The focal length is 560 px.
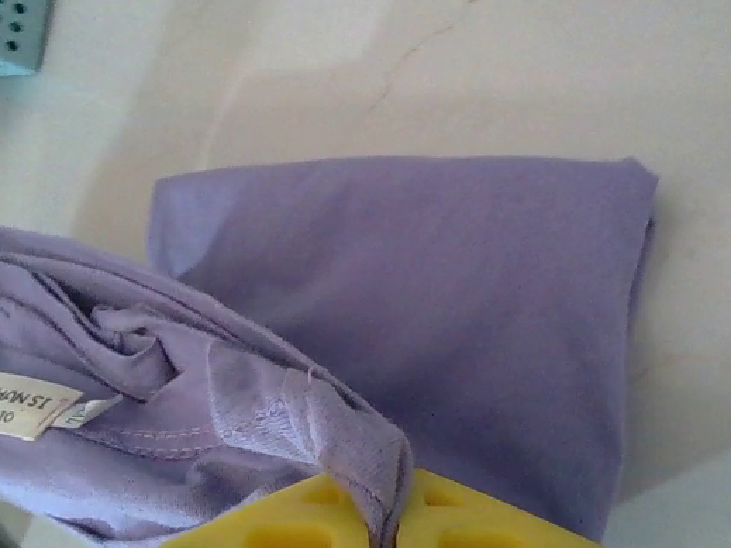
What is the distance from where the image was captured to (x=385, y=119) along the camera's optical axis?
0.838ft

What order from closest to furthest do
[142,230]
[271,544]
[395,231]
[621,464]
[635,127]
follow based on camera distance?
1. [271,544]
2. [621,464]
3. [635,127]
4. [395,231]
5. [142,230]

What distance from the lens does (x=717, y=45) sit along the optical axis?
7.05 inches

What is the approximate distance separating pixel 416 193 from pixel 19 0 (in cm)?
41.2

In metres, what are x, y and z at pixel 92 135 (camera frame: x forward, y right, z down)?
(0.411, -0.199, -0.101)

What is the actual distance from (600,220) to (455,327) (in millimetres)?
62

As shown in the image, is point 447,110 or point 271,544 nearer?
point 271,544

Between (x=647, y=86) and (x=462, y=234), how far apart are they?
0.081m

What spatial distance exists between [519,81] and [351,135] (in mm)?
82

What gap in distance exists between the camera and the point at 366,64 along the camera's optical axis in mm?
266

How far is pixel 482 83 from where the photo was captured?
22.8 centimetres

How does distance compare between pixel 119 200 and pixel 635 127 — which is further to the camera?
pixel 119 200

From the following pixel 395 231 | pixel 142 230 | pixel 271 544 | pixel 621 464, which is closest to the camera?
pixel 271 544

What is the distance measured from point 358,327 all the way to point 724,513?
13.9cm

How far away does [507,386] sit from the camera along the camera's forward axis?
0.615 ft

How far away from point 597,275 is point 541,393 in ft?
0.142

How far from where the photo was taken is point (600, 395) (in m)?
0.172

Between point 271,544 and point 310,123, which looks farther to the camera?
point 310,123

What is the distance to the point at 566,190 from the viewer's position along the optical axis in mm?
191

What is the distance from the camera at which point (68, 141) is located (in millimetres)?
432

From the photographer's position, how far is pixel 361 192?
0.243m

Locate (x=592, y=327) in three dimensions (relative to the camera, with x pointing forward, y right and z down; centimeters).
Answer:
(17.8, 7.4, 1.7)

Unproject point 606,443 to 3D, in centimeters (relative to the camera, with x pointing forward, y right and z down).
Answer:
(16.9, 7.6, 5.3)
